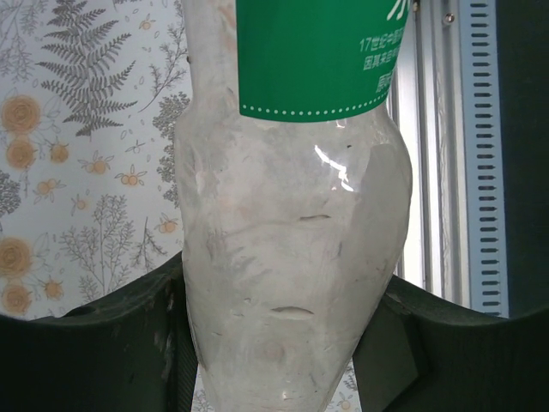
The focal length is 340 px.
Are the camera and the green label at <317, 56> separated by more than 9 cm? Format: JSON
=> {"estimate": false}
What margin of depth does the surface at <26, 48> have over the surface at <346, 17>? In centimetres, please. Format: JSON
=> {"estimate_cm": 30.0}
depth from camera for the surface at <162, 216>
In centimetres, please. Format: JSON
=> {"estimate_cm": 34.4}
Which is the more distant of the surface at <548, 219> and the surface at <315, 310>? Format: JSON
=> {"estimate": "surface at <548, 219>"}
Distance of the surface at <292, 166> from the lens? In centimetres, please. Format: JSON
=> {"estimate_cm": 6.2}
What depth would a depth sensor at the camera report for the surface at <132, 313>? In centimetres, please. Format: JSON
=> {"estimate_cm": 6.9}
